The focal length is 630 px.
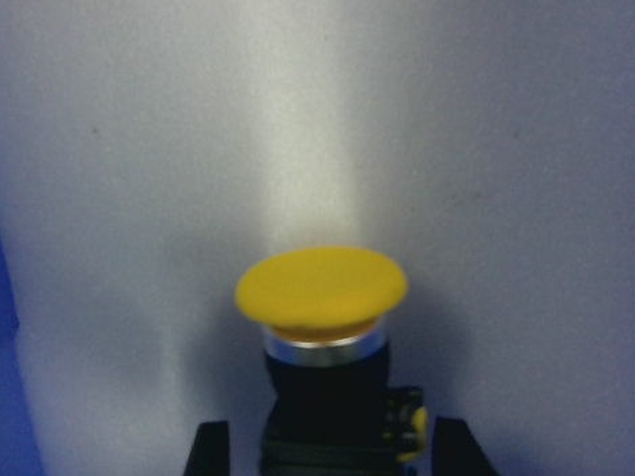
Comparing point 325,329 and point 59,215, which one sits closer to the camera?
point 325,329

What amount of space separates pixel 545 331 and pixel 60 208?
0.131 meters

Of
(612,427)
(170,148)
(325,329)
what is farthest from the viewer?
(612,427)

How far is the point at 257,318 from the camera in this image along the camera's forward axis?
13.9cm

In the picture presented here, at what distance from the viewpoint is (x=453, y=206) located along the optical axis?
161mm

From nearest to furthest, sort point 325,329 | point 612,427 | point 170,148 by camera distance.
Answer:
point 325,329 → point 170,148 → point 612,427

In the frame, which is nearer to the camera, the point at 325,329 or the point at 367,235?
the point at 325,329

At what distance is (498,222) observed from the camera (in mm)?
163

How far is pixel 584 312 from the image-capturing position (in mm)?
170

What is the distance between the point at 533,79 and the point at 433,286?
0.056 m

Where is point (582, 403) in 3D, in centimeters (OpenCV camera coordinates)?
(7.2, 4.5, 17.7)

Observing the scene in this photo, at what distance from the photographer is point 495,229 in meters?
0.163

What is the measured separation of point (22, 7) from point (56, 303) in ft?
0.246

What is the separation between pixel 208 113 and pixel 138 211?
31 millimetres

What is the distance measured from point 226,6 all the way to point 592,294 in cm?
11.7

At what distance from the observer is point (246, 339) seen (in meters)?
0.171

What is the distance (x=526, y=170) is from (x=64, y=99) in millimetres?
115

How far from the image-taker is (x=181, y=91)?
0.152m

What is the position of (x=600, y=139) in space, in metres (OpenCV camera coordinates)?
(0.068, -0.024, 0.157)

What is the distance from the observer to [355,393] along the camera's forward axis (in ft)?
0.457

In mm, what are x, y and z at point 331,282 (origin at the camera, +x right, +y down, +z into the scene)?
(3, 10, 145)

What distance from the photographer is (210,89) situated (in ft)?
0.499
